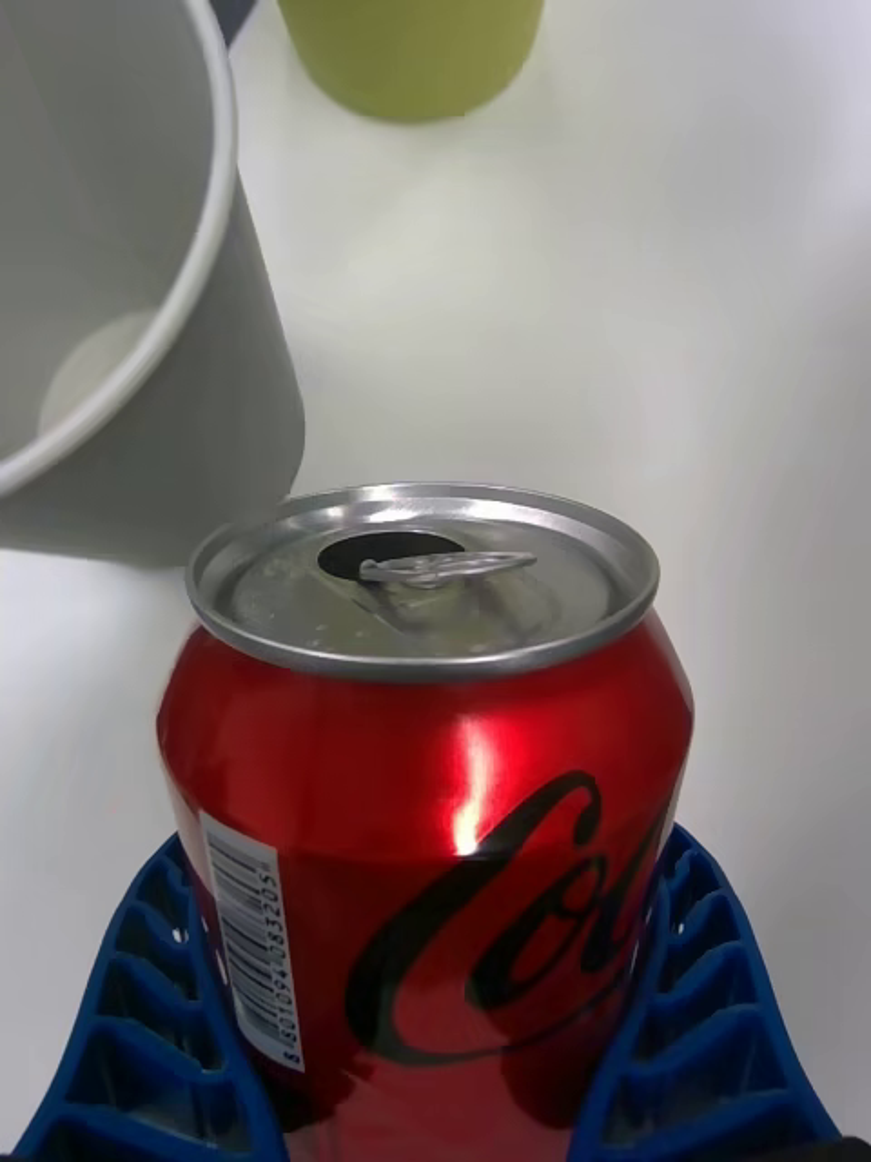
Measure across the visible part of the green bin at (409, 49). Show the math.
Real span ≈ 13.3 cm
Opposite edges: (302, 61), (523, 61)
Span in the image = 523 - 302 = 221 px
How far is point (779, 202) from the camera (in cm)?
42.9
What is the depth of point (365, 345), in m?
0.416
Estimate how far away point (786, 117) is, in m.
0.438
